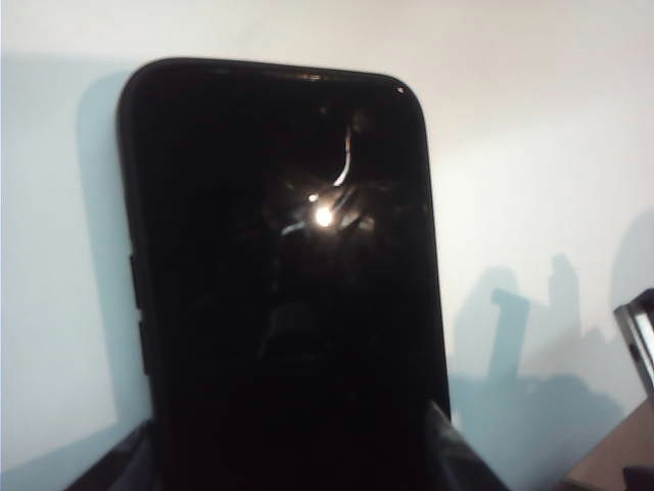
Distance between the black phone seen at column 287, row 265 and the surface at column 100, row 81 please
5.5 centimeters
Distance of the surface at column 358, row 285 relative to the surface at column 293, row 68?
5.4 centimeters
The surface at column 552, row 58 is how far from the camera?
17.8 centimeters
